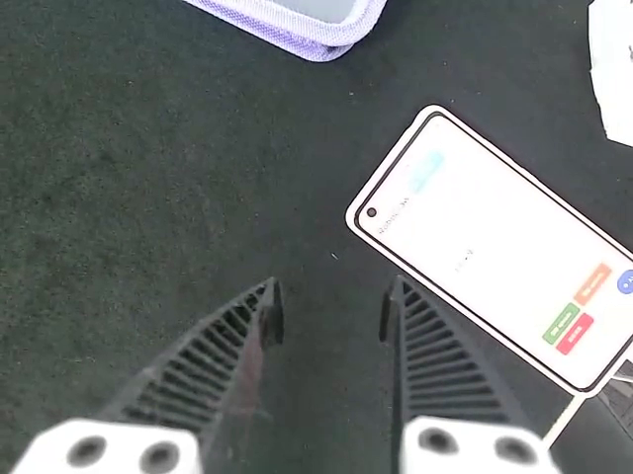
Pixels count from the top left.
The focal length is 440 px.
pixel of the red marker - no red marker in this image
distance camera to pixel 516,317 - 238 millimeters
range to the phone located at 495,286 - 237 millimeters
pixel 558,436 camera distance - 245 millimeters
